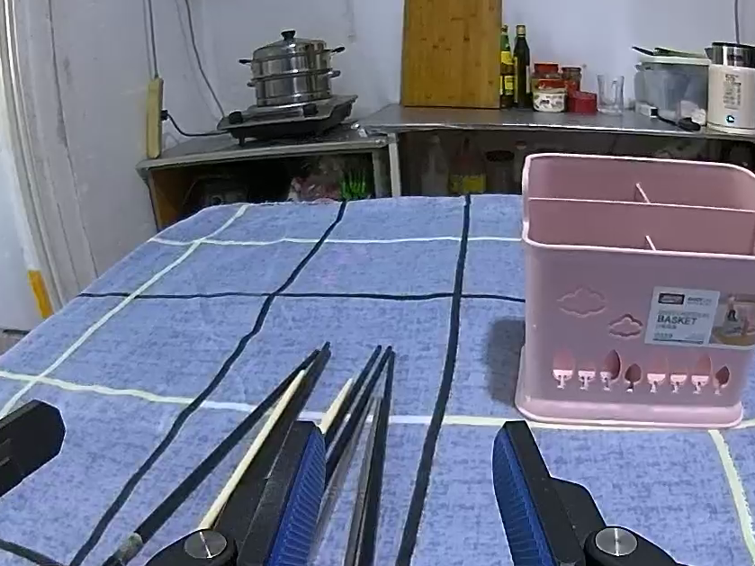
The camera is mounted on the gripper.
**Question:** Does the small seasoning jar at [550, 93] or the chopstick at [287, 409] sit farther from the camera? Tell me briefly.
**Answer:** That's the small seasoning jar.

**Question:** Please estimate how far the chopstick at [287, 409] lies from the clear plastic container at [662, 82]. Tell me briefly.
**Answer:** Straight line: 151.0 cm.

